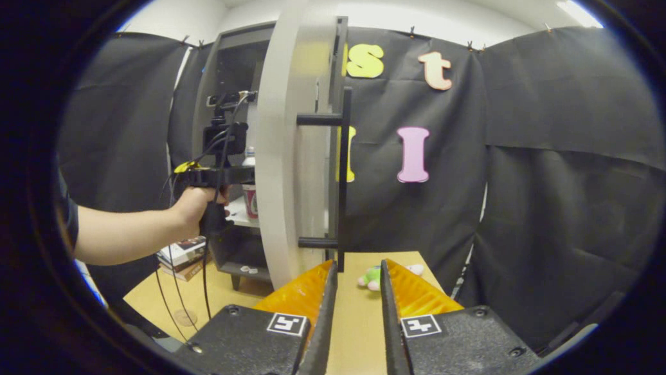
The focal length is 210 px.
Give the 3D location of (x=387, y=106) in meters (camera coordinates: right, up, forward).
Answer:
(0.266, 0.468, 0.944)

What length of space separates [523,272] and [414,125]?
1053 millimetres

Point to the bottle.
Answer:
(250, 197)

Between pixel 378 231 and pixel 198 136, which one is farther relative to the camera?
pixel 378 231

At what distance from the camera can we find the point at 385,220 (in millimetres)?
1061

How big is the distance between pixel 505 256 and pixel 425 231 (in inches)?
19.92

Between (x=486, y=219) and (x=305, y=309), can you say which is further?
(x=486, y=219)

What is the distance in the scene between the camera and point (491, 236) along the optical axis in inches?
33.97

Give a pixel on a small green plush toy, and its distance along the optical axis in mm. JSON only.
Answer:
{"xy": [370, 277], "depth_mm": 721}

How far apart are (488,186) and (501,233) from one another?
0.31 meters

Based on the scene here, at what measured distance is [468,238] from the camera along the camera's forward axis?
1.02 m

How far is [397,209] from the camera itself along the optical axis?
103.9 centimetres

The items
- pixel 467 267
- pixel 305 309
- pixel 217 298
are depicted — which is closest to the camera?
pixel 305 309

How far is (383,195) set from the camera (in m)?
1.03

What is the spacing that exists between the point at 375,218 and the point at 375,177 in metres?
0.25

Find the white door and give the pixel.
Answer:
(281, 171)

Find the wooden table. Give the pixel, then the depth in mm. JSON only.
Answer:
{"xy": [359, 332], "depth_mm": 482}

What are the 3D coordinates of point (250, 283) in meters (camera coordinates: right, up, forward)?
(-0.343, -0.429, 0.694)

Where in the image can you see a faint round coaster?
[185,318]

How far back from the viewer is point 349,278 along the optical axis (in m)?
0.81

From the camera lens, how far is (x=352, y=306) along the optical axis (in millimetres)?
615

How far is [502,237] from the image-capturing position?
78.1cm
